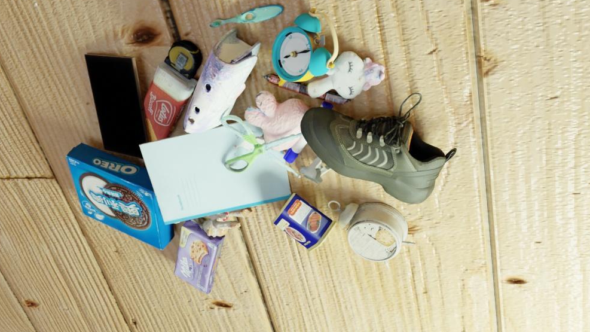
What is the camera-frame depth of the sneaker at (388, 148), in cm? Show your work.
Edges: (311, 149), (456, 149)
Actual size across the view ≈ 22.2 cm
Size in the image = 456 - 311 = 145 px
Focal length ≈ 550 px
Distance = focal length × actual size / size in the image = 550 × 22.2 / 145 = 84.2 cm
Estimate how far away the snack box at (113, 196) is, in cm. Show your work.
Edges: (73, 148), (163, 248)
Actual size across the view ≈ 30.2 cm
Size in the image = √((163 - 73)² + (248 - 148)²) = 135 px
Distance = focal length × actual size / size in the image = 550 × 30.2 / 135 = 123.0 cm
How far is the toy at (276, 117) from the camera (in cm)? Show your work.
Edges: (247, 109), (309, 109)
Actual size across the view ≈ 10.6 cm
Size in the image = 309 - 247 = 62 px
Distance = focal length × actual size / size in the image = 550 × 10.6 / 62 = 94.0 cm
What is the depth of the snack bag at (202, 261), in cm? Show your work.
Edges: (187, 221), (208, 293)
Actual size across the view ≈ 16.9 cm
Size in the image = √((208 - 187)² + (293 - 221)²) = 75 px
Distance = focal length × actual size / size in the image = 550 × 16.9 / 75 = 123.9 cm
